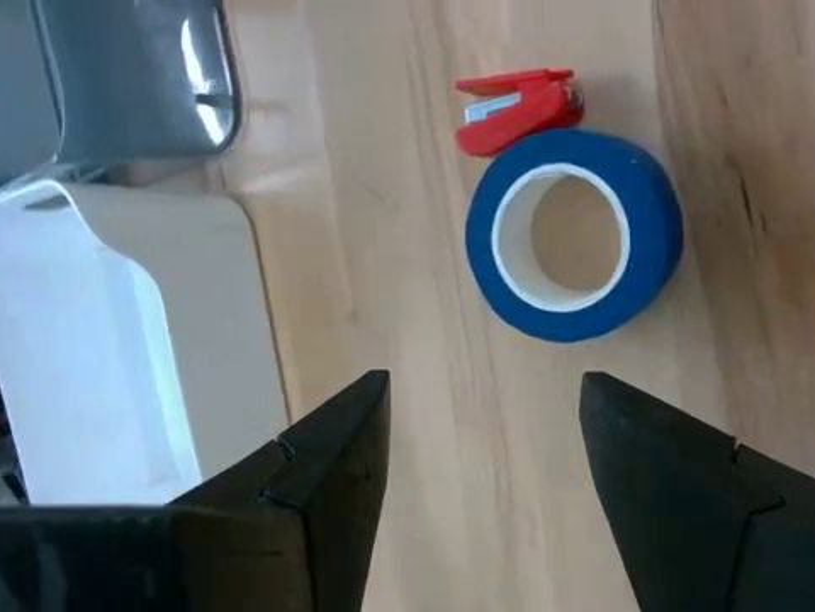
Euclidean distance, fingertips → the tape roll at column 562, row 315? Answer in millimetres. About 62mm.
